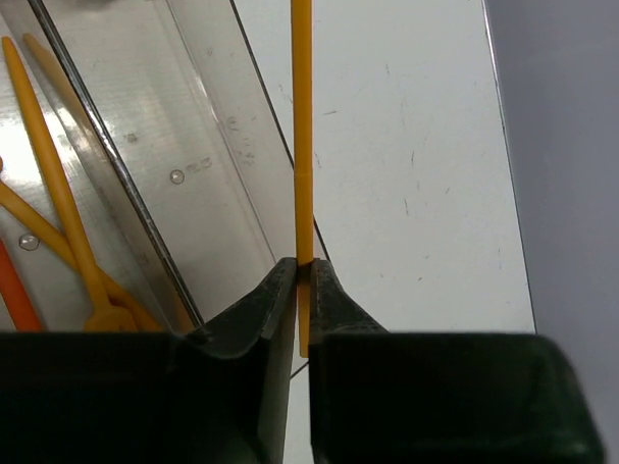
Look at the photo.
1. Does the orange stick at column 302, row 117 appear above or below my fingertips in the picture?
above
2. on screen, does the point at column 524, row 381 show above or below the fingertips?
below
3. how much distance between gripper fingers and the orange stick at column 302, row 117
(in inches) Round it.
2 in
